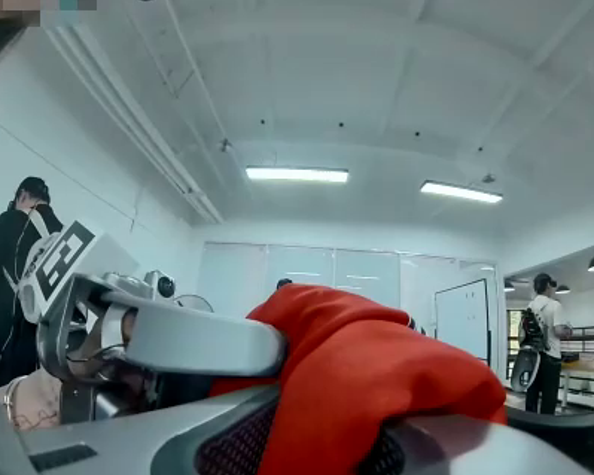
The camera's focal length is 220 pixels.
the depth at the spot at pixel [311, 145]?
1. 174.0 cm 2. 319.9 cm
2. 319.9 cm
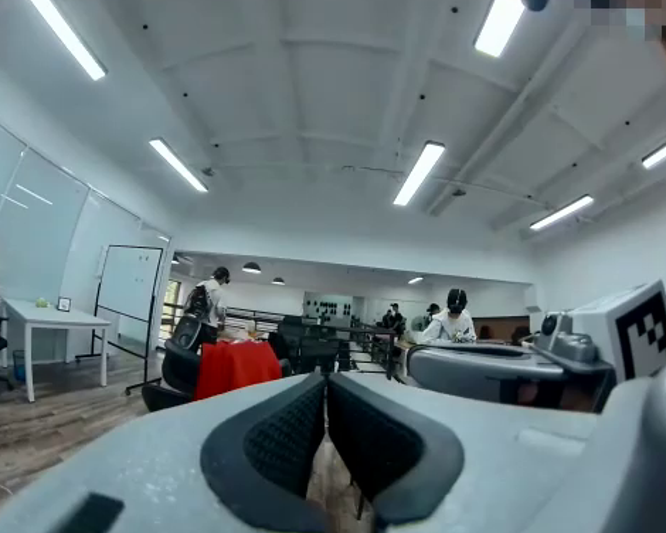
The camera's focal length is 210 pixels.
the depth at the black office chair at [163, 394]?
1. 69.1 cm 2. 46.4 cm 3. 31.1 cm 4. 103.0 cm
2. 46.4 cm
